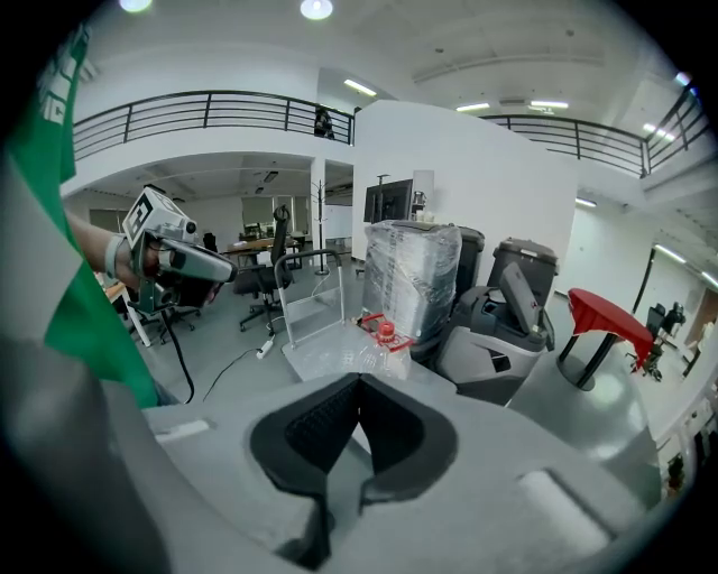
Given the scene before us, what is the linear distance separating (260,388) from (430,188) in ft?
9.03

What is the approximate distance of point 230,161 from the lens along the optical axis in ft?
8.65

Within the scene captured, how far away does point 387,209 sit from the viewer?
2.58 meters

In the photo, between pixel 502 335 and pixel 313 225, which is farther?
pixel 313 225

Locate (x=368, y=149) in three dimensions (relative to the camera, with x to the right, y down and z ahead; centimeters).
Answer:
(21.5, -296.5, 299.1)

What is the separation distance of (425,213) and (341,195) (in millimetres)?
6574

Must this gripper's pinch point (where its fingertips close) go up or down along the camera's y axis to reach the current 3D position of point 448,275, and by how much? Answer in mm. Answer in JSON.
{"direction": "up", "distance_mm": 154}

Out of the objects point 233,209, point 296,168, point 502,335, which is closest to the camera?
point 502,335

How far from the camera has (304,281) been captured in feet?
9.64

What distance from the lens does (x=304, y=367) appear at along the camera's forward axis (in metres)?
1.02

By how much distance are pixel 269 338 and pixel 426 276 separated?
150.8 centimetres

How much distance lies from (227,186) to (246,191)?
63.6 cm

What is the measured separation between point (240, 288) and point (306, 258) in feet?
9.80

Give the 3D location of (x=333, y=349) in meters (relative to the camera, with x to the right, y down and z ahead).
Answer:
(-0.179, 0.434, 1.194)

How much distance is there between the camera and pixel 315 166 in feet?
9.84

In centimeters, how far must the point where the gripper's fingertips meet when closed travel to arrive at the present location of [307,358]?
112.9

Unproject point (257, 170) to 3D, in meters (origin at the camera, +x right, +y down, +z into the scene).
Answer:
(-2.645, -3.123, 3.536)

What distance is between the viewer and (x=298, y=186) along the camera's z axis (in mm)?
5416

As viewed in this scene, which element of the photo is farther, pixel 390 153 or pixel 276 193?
pixel 276 193

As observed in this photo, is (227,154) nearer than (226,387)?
No

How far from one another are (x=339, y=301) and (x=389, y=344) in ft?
2.65

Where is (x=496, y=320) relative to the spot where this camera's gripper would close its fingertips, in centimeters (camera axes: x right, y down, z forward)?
(68.1, 9.5, 58.4)

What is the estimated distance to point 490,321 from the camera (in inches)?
27.29

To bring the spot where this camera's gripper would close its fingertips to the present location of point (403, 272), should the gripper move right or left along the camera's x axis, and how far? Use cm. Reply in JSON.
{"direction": "right", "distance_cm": 30.8}

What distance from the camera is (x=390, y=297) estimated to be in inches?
48.40

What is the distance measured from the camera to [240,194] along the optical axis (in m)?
4.76

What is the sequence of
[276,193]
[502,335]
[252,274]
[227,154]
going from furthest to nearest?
[276,193], [227,154], [252,274], [502,335]
